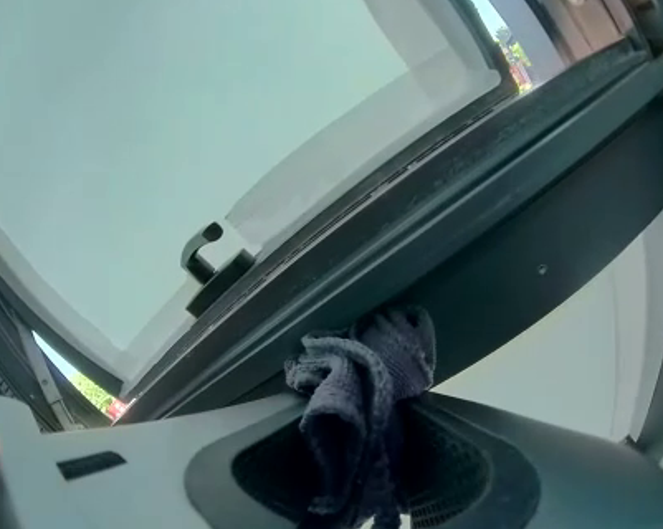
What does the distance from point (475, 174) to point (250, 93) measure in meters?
0.246

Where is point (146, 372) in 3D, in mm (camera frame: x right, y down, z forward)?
(-316, 176, 360)

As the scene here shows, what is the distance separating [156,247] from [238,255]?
13.4 cm

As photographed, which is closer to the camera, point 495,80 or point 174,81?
point 495,80

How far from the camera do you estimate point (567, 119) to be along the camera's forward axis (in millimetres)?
69

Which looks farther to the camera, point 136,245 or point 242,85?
point 136,245

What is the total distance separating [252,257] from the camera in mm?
285

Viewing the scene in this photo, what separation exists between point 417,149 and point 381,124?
0.058 meters

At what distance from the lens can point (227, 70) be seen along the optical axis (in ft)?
0.711

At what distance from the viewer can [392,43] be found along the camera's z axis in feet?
0.663

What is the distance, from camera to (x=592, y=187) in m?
0.075

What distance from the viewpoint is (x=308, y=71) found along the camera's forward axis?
0.219m

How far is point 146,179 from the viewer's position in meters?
0.267

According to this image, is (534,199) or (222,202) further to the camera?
(222,202)

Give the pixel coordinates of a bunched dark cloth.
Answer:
[346,392]

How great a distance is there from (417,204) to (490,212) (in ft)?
0.096

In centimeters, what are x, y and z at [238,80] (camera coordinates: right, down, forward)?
(-10.0, -18.8, 22.2)

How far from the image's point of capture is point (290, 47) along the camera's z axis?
20.7 centimetres
